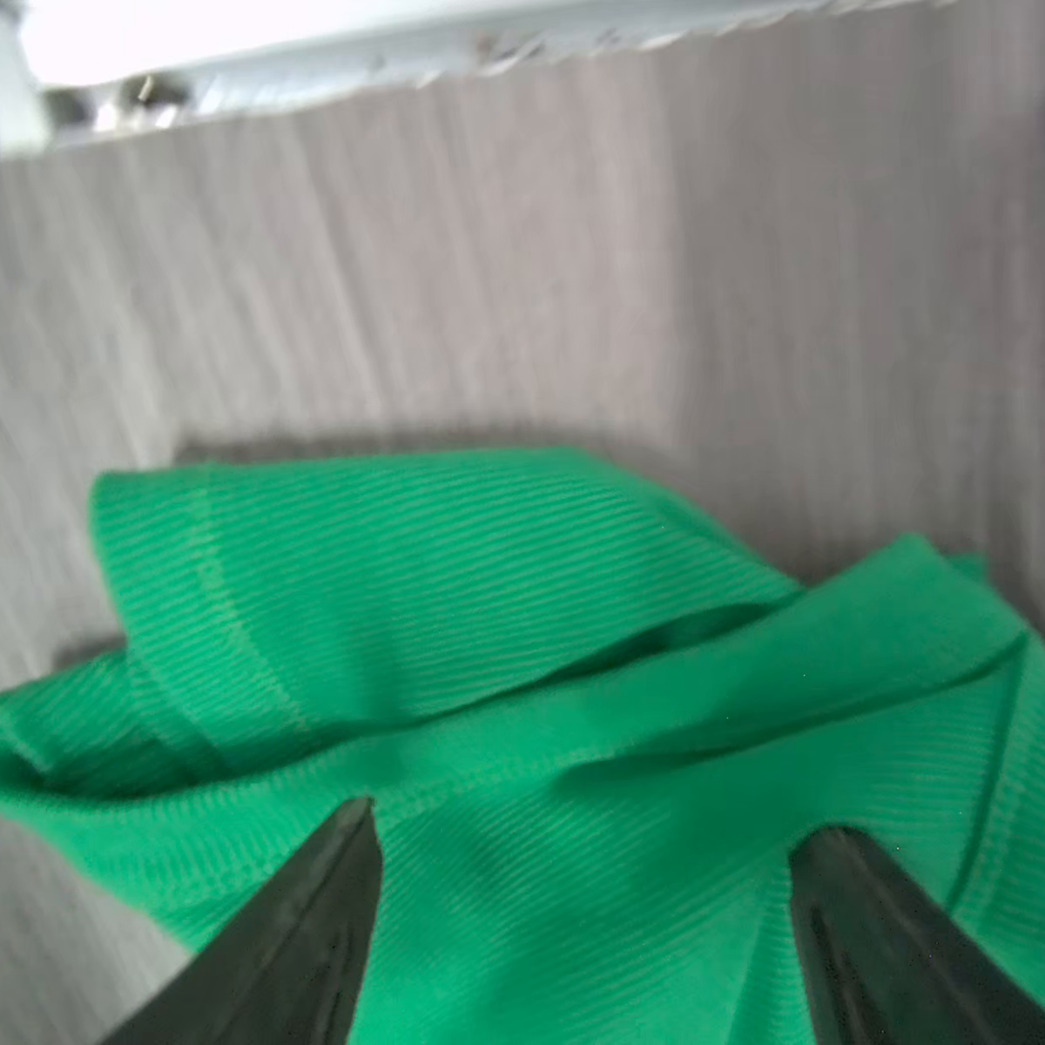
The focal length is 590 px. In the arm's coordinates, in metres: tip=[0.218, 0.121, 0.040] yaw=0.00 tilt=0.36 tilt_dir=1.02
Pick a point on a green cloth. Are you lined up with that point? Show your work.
Green cloth: pixel (486, 640)
Where the gripper would land: (551, 793)
Error right in the image ≈ -0.011 m
Error up in the image ≈ 0.027 m
Image right, in the arm's axes = (cos(yaw), sin(yaw)) = (cos(0.00), sin(0.00)) = (1.000, 0.000)
Image up, in the arm's axes = (-sin(yaw), cos(yaw)) = (0.000, 1.000)
Move = error right × image right + error up × image up = -0.011 × (1.000, 0.000) + 0.027 × (0.000, 1.000) = (-0.011, 0.027) m
Goal = tip + move = (0.218, 0.121) + (-0.011, 0.027) = (0.207, 0.148) m
Length of the move = √((-0.011)² + 0.027²) = 0.029 m
Lined up (within 0.02 m)? 0.029 ≥ 0.02, so no
